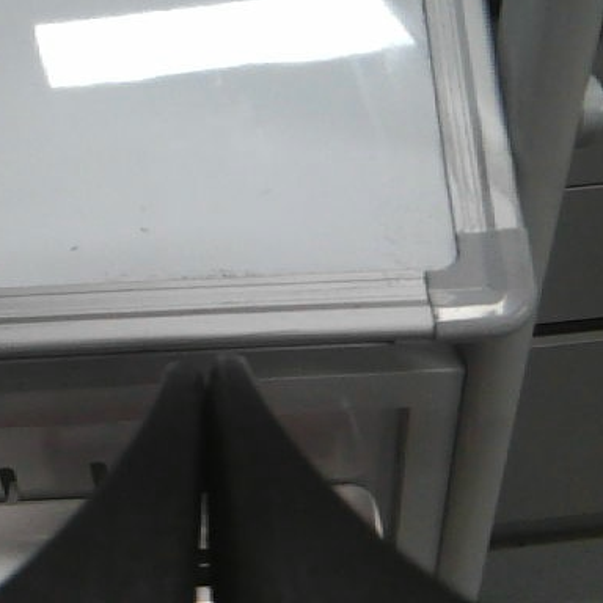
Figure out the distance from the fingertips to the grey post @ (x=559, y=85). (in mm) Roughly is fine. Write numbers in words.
one hundred sixty-four millimetres
